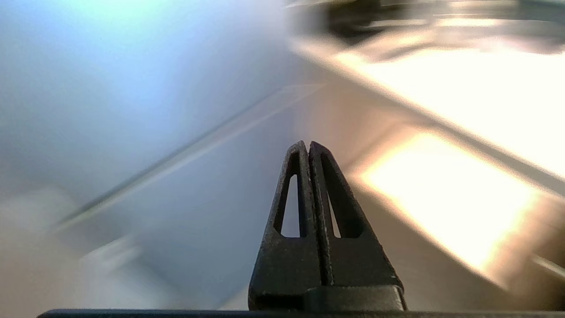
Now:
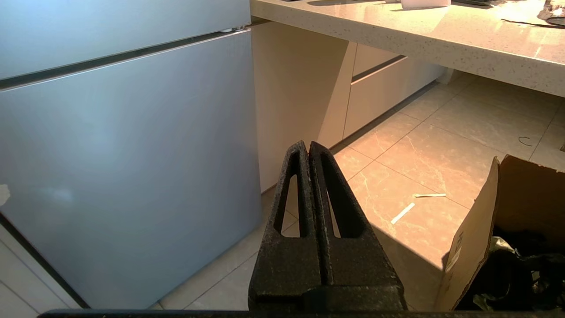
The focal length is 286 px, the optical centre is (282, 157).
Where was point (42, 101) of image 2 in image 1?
[113, 212]
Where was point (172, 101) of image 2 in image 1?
[214, 175]
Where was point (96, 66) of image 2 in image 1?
[150, 170]
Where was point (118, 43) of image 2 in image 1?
[167, 150]
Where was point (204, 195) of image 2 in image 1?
[245, 231]
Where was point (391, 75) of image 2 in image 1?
hidden
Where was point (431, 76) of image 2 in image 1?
hidden
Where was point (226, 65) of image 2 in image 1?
[258, 130]
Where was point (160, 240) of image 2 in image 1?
[210, 272]
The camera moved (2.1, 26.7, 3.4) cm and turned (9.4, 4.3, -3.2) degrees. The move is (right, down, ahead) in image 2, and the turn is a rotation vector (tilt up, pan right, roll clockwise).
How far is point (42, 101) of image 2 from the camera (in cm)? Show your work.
Same point in image 1: (113, 212)
Lens distortion: small
Without the rotation = (113, 212) rotated by (-9.4, -4.3, 3.2) degrees = (69, 256)
Shift in y = 256 - 101 = 155 px
Pixels from centre = 256 - 157 = 99 px
Depth = (focal length * move down - pixels from centre * move ahead) / shift = (286 * 26.7 - 99 * 3.4) / 155 = (7636.2 - 336.6) / 155 = 7299.6 / 155 = 47.1 cm
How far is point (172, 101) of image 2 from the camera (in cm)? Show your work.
Same point in image 1: (214, 175)
Lens distortion: small
Without the rotation = (214, 175) rotated by (-9.4, -4.3, 3.2) degrees = (187, 219)
Shift in y = 219 - 101 = 118 px
Pixels from centre = 219 - 157 = 62 px
Depth = (focal length * move down - pixels from centre * move ahead) / shift = (286 * 26.7 - 62 * 3.4) / 118 = (7636.2 - 210.8) / 118 = 7425.4 / 118 = 62.9 cm
